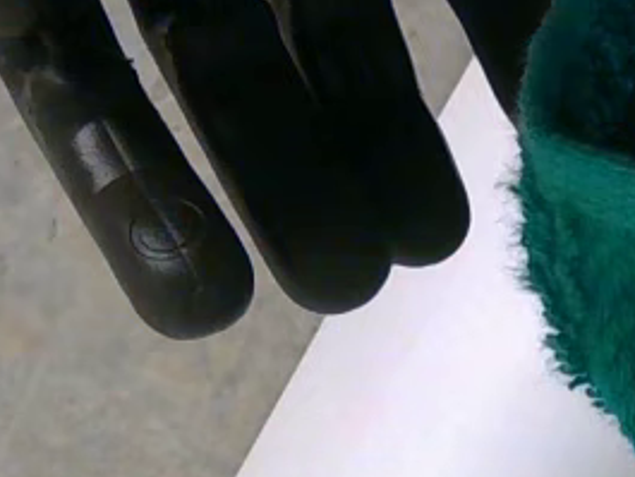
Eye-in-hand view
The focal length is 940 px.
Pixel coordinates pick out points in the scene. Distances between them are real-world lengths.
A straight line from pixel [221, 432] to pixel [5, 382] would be 117 millimeters long.
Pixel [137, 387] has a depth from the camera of 529 millimeters.
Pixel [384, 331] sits 437 millimeters from the camera.
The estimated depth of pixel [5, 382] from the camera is 514 millimeters.
